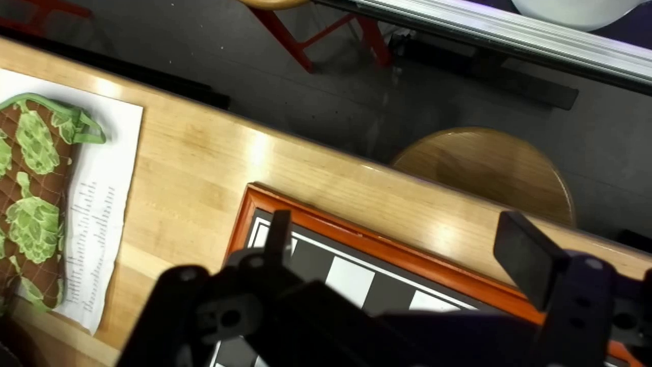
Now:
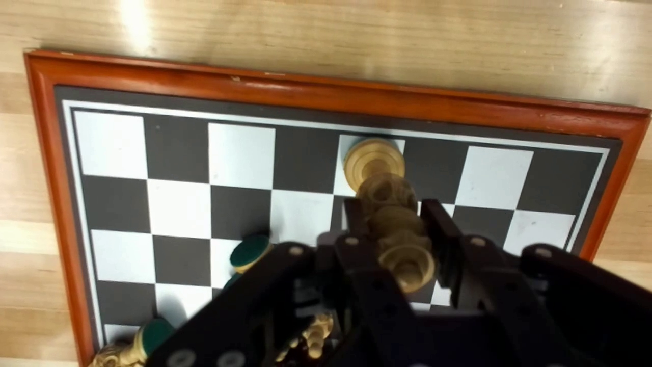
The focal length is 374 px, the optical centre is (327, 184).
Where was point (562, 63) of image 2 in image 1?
hidden
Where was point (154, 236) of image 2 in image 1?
hidden
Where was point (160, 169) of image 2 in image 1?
hidden
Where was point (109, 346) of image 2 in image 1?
out of view
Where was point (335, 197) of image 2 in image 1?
hidden
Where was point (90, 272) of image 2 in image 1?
hidden
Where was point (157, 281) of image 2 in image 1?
hidden
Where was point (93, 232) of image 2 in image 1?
hidden
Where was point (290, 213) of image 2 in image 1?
hidden
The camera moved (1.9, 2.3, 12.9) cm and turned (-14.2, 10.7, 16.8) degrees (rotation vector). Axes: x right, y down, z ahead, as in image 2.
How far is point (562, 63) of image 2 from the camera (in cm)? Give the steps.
In image 1: hidden, so can't triangulate
Estimated depth ≈ 22.8 cm
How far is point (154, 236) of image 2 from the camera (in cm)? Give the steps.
In image 1: hidden, so can't triangulate
Estimated depth ≈ 25.4 cm
